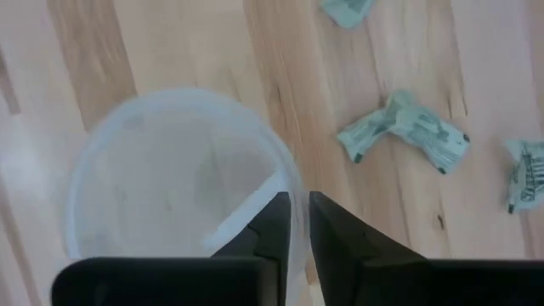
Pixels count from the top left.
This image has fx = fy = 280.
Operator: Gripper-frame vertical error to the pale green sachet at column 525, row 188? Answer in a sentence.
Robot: Move 2.5 centimetres down.
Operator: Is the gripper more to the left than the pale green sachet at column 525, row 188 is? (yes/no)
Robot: yes
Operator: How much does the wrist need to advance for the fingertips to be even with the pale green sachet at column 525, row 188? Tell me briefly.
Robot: Roughly 6.0 centimetres.
